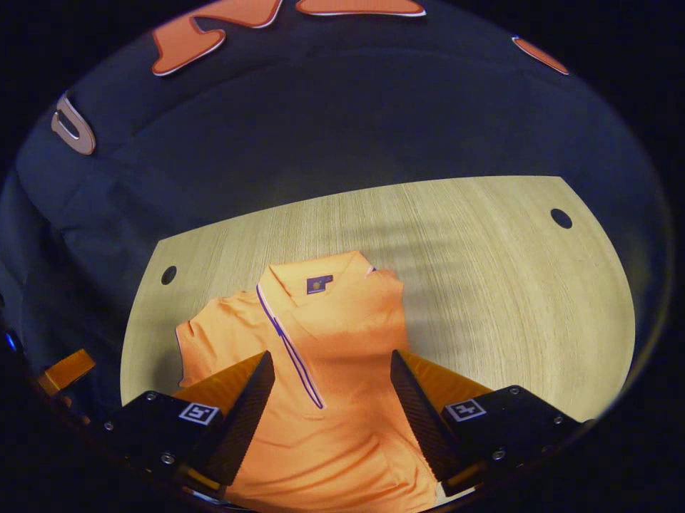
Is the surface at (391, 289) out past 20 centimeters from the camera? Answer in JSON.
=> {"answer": true}
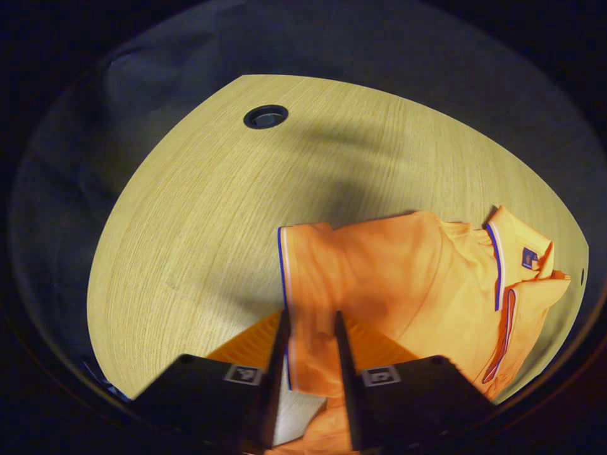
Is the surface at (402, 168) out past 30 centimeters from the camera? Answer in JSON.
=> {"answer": false}
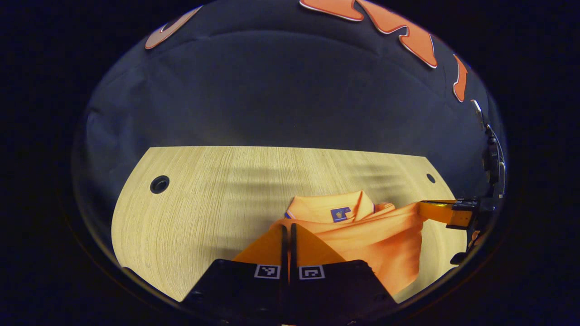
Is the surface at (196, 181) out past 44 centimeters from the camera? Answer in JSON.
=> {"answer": false}
